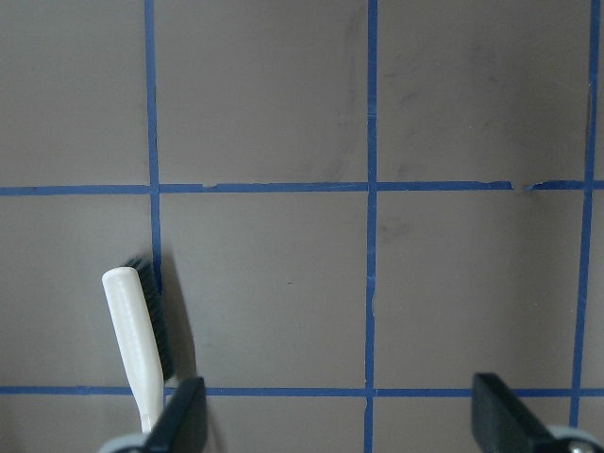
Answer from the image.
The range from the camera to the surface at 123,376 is 52 centimeters.
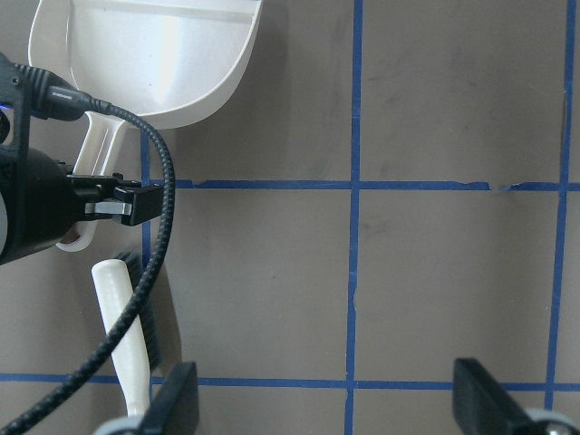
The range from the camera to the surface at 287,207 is 49 centimeters.
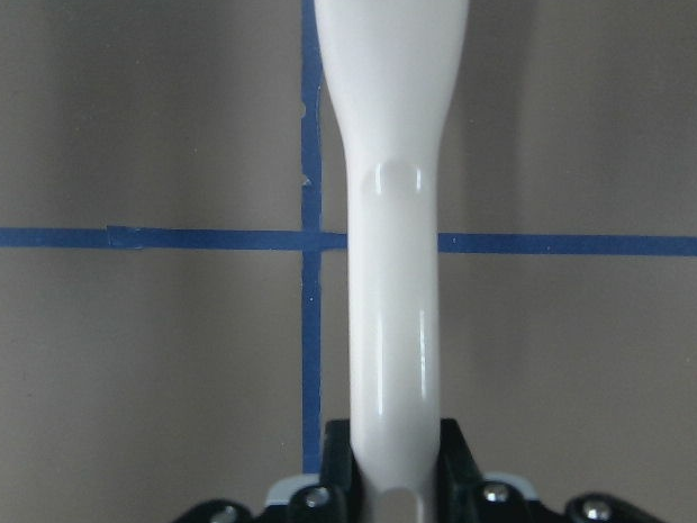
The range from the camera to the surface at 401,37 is 13 centimeters.
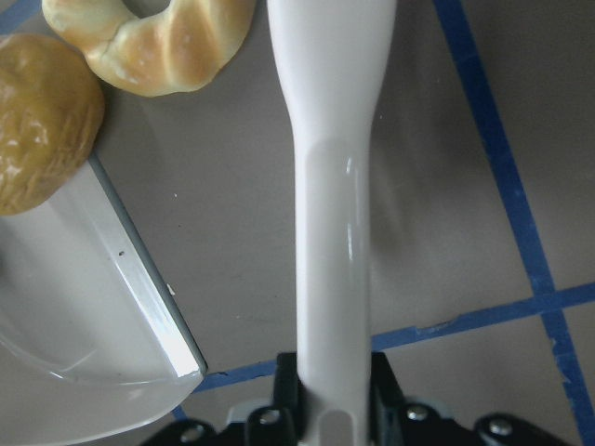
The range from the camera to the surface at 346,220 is 13 centimeters.
